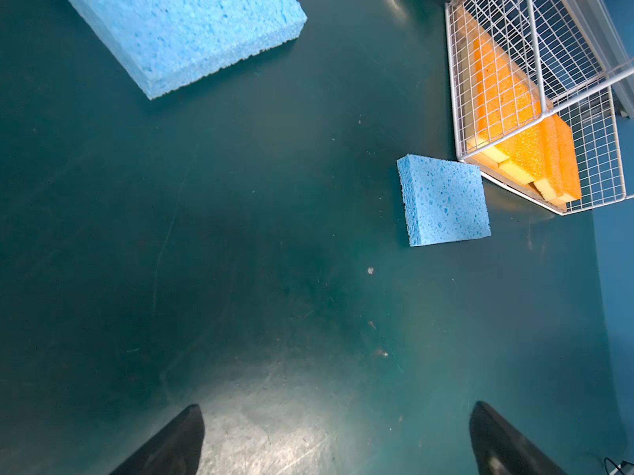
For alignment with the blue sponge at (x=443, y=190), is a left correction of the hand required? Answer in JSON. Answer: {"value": false}
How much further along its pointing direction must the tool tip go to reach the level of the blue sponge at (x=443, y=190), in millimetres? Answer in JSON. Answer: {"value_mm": 186}
